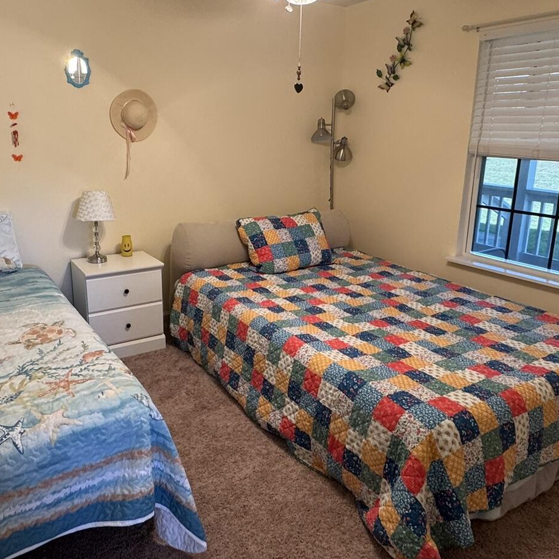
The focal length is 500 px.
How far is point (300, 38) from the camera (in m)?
1.955
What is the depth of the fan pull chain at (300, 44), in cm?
196.2
